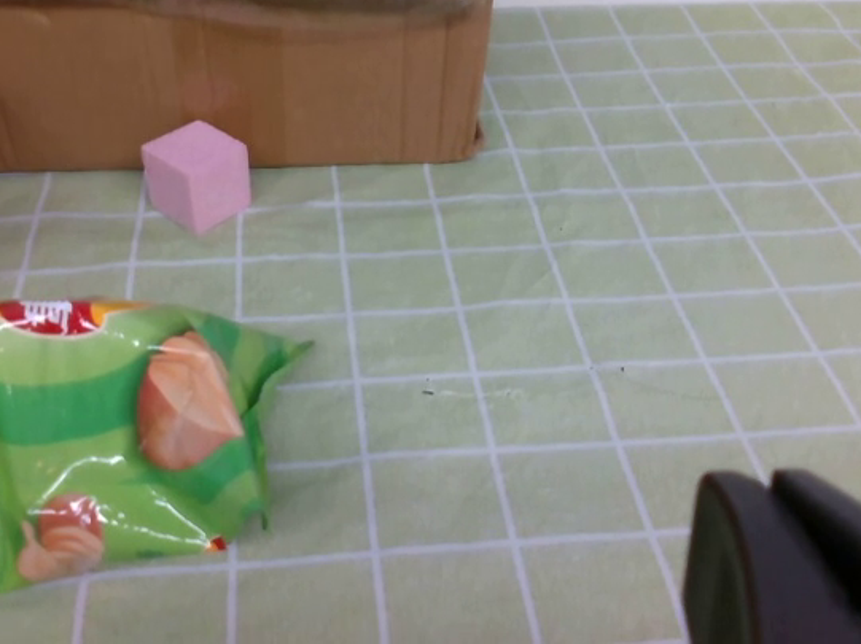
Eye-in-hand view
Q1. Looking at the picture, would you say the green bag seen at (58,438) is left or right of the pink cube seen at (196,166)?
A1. left

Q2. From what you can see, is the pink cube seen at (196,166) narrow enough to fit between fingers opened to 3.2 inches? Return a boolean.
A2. true

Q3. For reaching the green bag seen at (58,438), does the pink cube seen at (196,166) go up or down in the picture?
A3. down

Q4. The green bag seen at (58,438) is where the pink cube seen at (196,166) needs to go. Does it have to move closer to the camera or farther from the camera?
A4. closer

